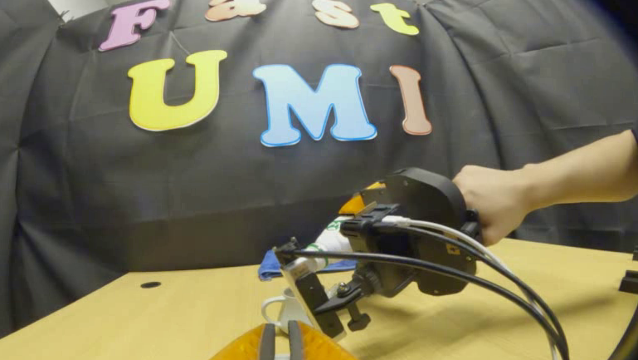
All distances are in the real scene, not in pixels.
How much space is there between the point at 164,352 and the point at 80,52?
1.246m

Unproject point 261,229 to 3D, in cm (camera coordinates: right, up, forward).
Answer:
(-16.7, -16.3, 75.4)

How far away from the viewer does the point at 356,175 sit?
827 millimetres

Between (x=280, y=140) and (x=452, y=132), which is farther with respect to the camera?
(x=452, y=132)

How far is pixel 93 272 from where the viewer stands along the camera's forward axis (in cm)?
58.0

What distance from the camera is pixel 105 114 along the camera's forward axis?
64.4 centimetres

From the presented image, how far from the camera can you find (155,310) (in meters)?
0.383

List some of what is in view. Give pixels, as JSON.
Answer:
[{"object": "small dark fixture", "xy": [634, 282]}, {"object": "bottle", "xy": [327, 243]}]

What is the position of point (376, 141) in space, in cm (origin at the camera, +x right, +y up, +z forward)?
(19.2, 14.5, 85.9)

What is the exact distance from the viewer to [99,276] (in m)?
0.590

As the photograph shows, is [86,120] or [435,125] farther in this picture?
[435,125]

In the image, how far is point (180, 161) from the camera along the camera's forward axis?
0.701m

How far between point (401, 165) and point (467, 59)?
0.747 m

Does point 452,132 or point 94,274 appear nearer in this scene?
point 94,274

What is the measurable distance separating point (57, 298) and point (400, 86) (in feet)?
5.025

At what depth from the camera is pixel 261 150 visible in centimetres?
76.6

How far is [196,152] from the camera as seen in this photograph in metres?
0.717

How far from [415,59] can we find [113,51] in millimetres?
1213
